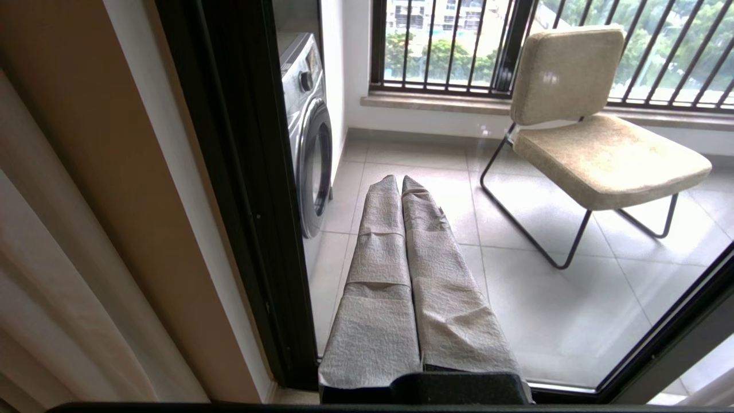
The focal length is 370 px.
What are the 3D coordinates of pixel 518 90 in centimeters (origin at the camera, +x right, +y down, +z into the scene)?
(63.5, -53.4, 157.8)

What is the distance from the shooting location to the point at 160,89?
1.524ft

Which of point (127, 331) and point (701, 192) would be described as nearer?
point (127, 331)

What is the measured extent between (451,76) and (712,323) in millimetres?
1694

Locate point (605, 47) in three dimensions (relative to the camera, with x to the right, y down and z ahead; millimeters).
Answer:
(1011, -726, 1581)

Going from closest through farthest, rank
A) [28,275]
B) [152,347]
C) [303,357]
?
1. [28,275]
2. [152,347]
3. [303,357]

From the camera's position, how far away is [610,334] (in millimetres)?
1344

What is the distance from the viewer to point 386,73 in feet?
6.956

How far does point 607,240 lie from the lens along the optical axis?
5.501 feet

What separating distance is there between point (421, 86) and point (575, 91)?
0.808 m

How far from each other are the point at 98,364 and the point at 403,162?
1.649m

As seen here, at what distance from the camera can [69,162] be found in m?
0.511

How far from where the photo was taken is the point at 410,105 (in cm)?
207.8

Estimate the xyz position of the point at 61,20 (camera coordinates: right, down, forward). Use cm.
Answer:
(-32.4, -20.8, 39.1)

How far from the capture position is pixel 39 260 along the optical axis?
51.6 cm

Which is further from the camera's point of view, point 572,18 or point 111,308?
point 572,18

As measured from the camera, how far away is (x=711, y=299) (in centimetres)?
72.3

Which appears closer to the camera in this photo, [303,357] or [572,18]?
[303,357]

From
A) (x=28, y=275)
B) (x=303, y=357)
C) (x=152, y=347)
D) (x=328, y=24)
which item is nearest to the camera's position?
(x=28, y=275)

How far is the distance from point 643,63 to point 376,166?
147.7cm

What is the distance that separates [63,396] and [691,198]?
2529 millimetres

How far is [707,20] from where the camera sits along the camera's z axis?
177.9 cm

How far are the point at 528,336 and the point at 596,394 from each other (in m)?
0.304
